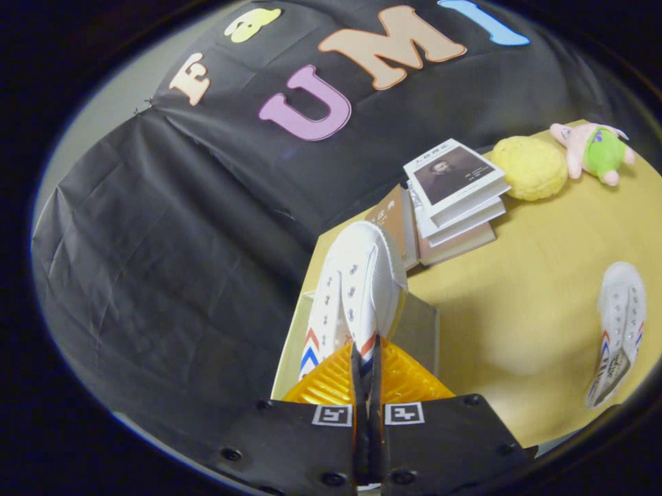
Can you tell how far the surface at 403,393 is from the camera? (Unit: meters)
0.076
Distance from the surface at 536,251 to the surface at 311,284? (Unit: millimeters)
697
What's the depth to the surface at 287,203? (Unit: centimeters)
103.0
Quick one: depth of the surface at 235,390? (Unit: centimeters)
63.6
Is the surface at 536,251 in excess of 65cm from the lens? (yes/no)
no
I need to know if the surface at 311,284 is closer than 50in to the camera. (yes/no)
yes
